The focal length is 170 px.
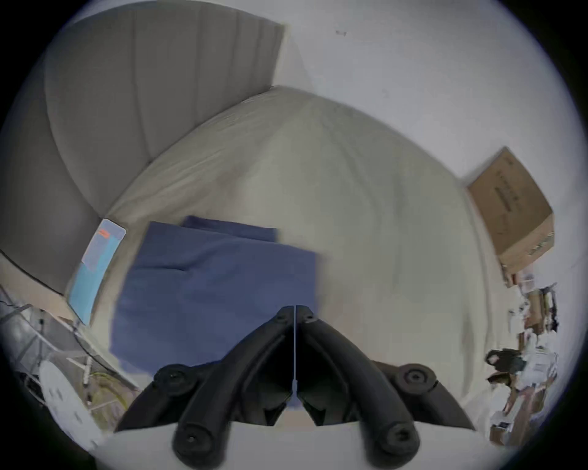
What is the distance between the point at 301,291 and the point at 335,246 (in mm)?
93

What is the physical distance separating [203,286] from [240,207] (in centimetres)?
12.9

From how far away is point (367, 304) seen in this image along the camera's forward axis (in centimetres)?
22.9

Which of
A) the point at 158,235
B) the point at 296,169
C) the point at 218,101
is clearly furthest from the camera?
the point at 218,101

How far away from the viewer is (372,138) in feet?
1.807

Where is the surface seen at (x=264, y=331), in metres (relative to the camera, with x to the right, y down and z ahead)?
(-0.015, 0.048, 0.078)

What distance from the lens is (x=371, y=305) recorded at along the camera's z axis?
9.04 inches

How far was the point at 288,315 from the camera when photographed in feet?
0.310

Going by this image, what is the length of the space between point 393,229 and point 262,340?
1.115 feet

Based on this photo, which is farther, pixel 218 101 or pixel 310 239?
pixel 218 101

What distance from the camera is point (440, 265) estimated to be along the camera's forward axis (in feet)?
1.039

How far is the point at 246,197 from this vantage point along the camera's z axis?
0.269 m

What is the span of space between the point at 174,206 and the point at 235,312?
0.185m

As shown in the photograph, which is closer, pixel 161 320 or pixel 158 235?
pixel 161 320

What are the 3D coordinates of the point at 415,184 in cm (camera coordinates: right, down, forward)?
(39.8, -17.1, 46.8)

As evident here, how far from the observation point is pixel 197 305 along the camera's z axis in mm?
171

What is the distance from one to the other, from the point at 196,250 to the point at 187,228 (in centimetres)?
3.9

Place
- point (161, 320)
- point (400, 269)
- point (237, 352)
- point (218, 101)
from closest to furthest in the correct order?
1. point (237, 352)
2. point (161, 320)
3. point (400, 269)
4. point (218, 101)

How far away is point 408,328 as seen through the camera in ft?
0.731

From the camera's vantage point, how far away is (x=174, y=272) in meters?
0.180

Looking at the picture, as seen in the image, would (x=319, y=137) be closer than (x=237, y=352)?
No

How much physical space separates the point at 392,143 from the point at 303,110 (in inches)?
15.74

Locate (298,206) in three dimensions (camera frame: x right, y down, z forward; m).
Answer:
(0.007, -0.049, 0.286)
